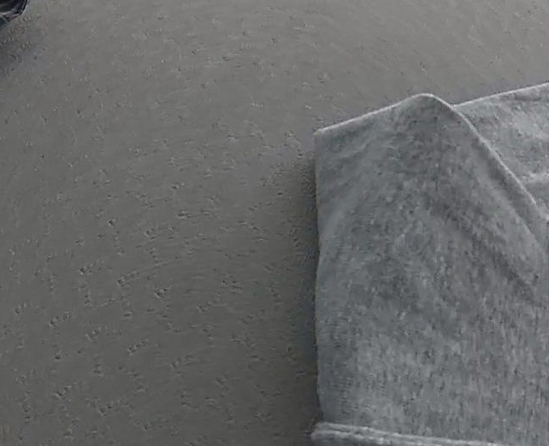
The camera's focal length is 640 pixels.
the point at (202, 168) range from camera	22.0 centimetres
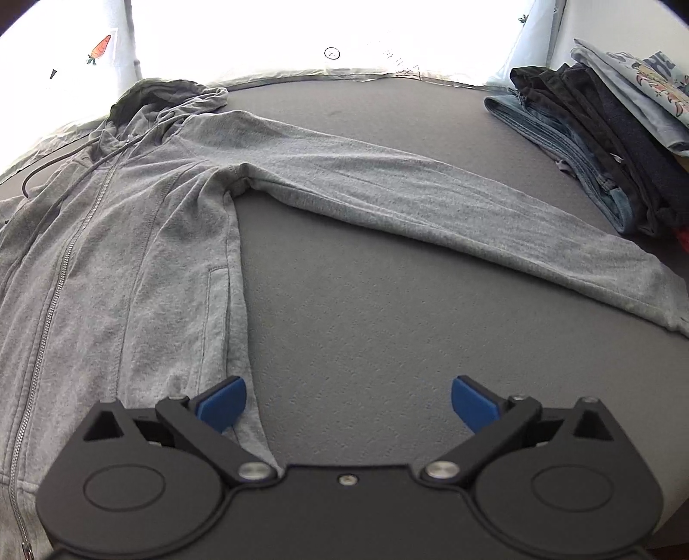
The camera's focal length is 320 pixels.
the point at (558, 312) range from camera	20.5 centimetres
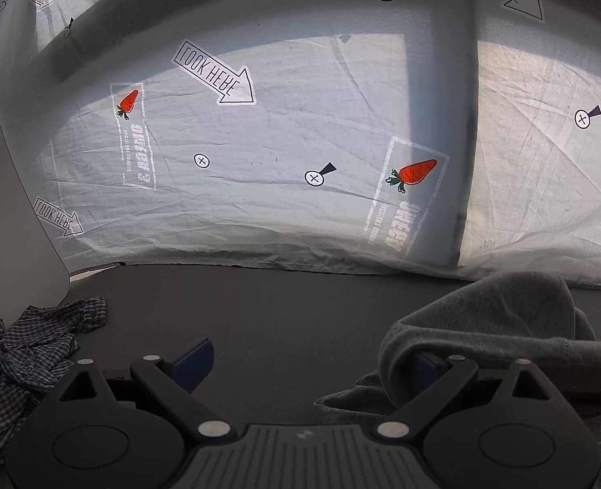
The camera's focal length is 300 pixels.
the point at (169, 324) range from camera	43.3 centimetres
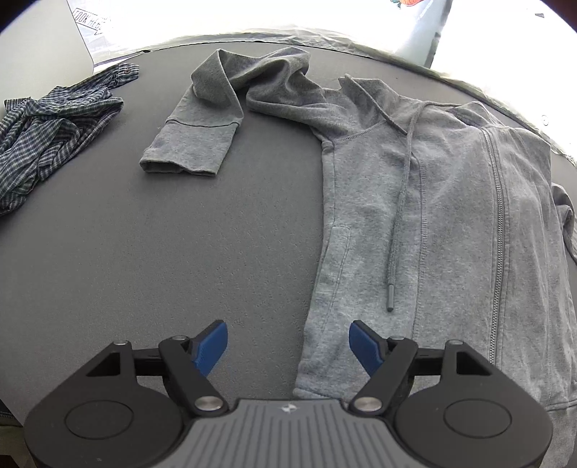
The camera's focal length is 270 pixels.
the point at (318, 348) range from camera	18.9 centimetres
